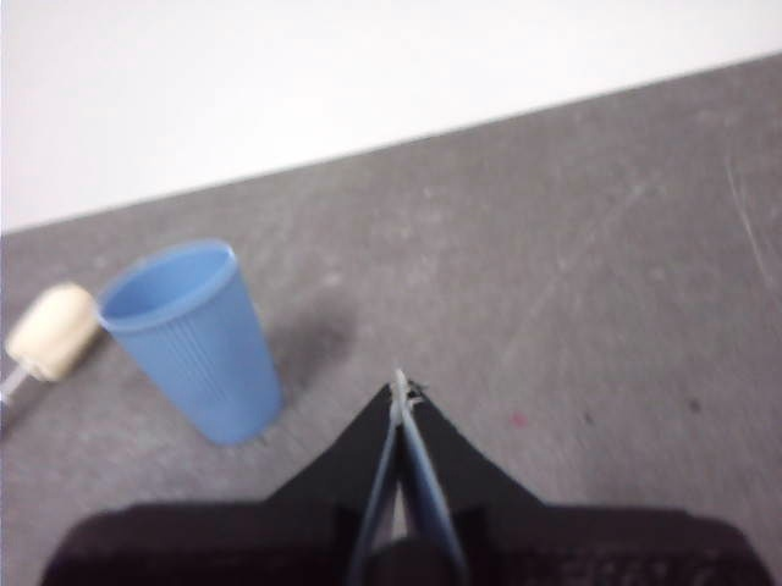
Is 34 cm more than the distance from the fingertips to the cup?

yep

